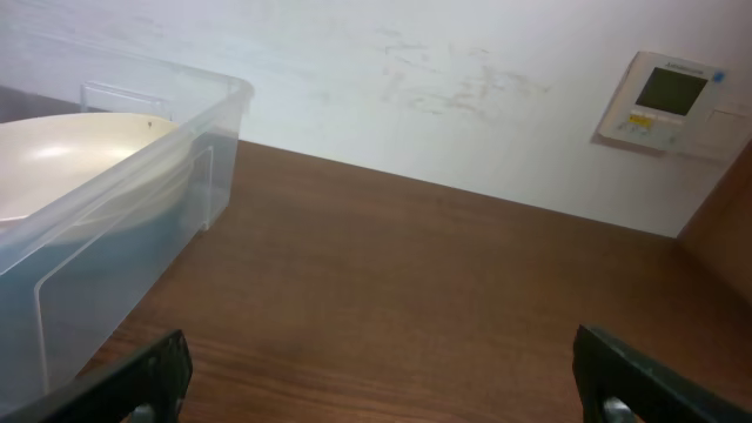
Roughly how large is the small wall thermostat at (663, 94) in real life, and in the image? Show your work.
True span ≈ 12.9 cm
Edge pixels: (651, 146), (673, 57)
Span in pixels = √((673 - 651)² + (146 - 57)²) = 92 px
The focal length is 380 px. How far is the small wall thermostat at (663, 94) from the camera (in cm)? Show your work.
Depth = focal length · true span / span in pixels = 380 · 12.9 / 92 = 53.3 cm
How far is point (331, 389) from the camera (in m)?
0.271
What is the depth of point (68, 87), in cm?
40.8
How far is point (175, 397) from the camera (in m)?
0.091
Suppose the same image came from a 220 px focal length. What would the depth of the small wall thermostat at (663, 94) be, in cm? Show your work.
Depth = focal length · true span / span in pixels = 220 · 12.9 / 92 = 30.8 cm
